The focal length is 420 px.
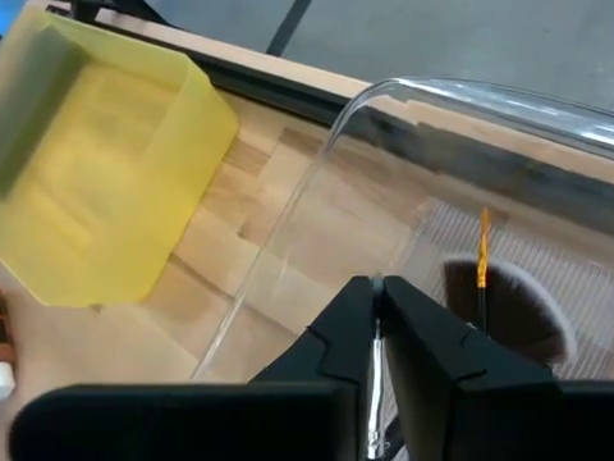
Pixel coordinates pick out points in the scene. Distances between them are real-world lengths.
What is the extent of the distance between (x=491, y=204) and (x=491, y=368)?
7.45 inches

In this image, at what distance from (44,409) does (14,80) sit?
0.49m

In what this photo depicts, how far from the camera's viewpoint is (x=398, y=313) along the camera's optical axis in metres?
0.09

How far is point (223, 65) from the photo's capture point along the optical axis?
33.6cm

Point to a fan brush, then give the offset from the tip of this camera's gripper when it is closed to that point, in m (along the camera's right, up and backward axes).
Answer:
(500,307), offset (0.077, -0.021, -0.094)

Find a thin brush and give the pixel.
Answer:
(377, 365)

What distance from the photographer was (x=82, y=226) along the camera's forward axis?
385 mm

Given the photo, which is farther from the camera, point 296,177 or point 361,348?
point 296,177

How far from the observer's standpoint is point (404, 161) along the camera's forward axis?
26.2 cm

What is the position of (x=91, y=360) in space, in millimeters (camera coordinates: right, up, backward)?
(-166, -101, -338)

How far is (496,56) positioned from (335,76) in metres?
1.08

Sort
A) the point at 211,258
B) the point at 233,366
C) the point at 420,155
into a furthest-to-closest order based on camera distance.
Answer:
the point at 211,258 > the point at 233,366 > the point at 420,155

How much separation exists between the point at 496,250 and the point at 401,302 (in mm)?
157

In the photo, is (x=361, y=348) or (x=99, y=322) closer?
(x=361, y=348)

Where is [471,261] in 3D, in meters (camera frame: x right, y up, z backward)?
(0.088, -0.017, -0.216)

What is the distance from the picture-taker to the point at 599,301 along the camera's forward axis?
0.19 m

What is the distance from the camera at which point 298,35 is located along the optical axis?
4.951ft

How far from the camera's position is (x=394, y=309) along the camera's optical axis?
87 mm

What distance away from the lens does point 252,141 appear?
32.4 centimetres
